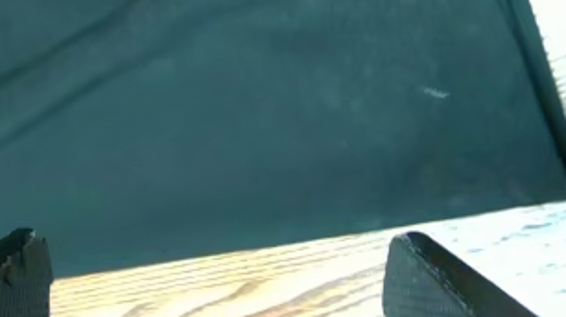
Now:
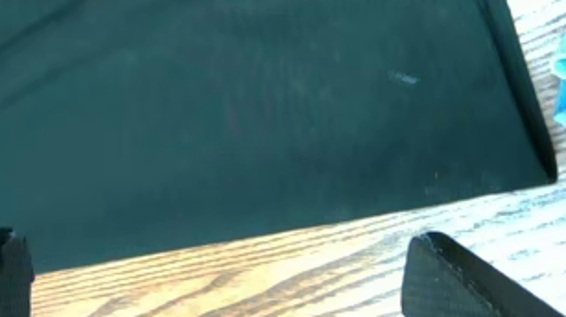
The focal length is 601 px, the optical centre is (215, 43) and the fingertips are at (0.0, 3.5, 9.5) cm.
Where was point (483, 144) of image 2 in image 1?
[512, 158]
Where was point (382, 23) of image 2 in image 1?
[414, 38]
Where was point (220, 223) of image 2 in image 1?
[246, 232]
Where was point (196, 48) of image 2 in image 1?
[231, 61]
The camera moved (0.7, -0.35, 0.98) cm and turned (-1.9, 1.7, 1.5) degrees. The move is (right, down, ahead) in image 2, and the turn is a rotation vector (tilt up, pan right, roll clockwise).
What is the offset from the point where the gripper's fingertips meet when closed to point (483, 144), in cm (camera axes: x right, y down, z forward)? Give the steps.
Match in image 1: (512, 158)
Lens distortion: small
Without the rotation = (512, 158) rotated by (1.9, -1.7, -1.5) degrees = (491, 129)
Disparity in y = 129 - 144 = -15 px
Pixels from centre = 129 - 43 = 86 px
Depth = (focal length * move down - pixels from centre * move ahead) / disparity = (601 * (-0.35) - 86 * 0.98) / (-15) = (-210.35 - 84.28) / (-15) = -294.63 / (-15) = 19.6 cm
Right of the camera = (x - centre x) * depth / focal length = (483 - 215) * 19.6 / 601 = 8.7 cm
Down from the camera = (y - centre y) * depth / focal length = (144 - 43) * 19.6 / 601 = 3.3 cm
Offset = (right, down, depth) - fingertips = (8.7, 3.3, 19.6) - (0.0, 3.5, 9.5) = (8.7, -0.2, 10.1) cm
If I closed now, would that point be between the fingertips? no
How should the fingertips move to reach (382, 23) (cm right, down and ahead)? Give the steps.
Match in image 1: (414, 38)
Lens distortion: small
Without the rotation = (414, 38) rotated by (1.9, -1.7, -1.5) degrees = (394, 13)
Disparity in x = 394 - 382 = 12 px
Pixels from centre = 394 - 215 = 179 px
Depth = (focal length * move right - pixels from centre * move ahead) / disparity = (601 * 0.7 - 179 * 0.98) / 12 = (420.7 - 175.42) / 12 = 245.28 / 12 = 20.4 cm
Right of the camera = (x - centre x) * depth / focal length = (382 - 215) * 20.4 / 601 = 5.7 cm
Down from the camera = (y - centre y) * depth / focal length = (23 - 43) * 20.4 / 601 = -0.7 cm
Offset = (right, down, depth) - fingertips = (5.7, -0.7, 20.4) - (0.0, 3.5, 9.5) = (5.7, -4.2, 10.9) cm
If I closed now, would that point be between the fingertips? no
